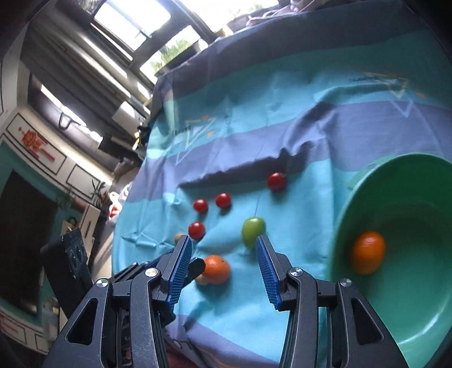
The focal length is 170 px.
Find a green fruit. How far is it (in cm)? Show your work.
Location: (253, 228)
Opposite edges: (243, 242), (261, 218)
Span in the image = √((261 − 243)² + (242 − 218)²) = 30 px
True span ≈ 4.0 cm
Distance = focal length × true span / span in the image = 170 × 4.0 / 30 = 22.7 cm
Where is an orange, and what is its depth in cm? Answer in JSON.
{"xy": [369, 247], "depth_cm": 11.4}
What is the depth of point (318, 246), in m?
0.16
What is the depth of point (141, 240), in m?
0.40
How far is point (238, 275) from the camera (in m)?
0.23
